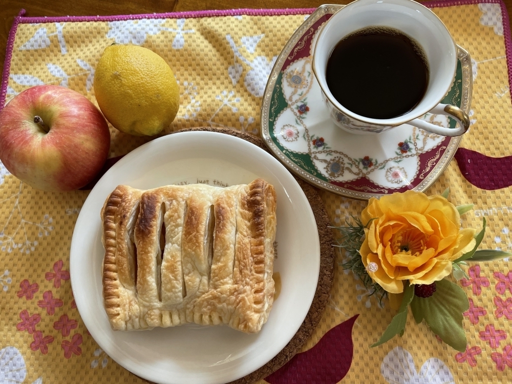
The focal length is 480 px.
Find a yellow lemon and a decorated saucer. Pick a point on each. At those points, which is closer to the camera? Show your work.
Yellow lemon: at (136, 89), depth ≈ 33.4 cm
Decorated saucer: at (341, 148), depth ≈ 36.9 cm
Compare the depths: 33.4 < 36.9
Answer: yellow lemon
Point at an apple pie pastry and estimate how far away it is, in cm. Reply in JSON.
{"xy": [189, 255], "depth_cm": 33.1}
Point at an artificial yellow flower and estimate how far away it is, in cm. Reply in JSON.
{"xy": [411, 239], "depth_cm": 32.7}
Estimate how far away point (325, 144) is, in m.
0.370
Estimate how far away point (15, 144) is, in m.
0.337
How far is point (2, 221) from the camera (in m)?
0.384
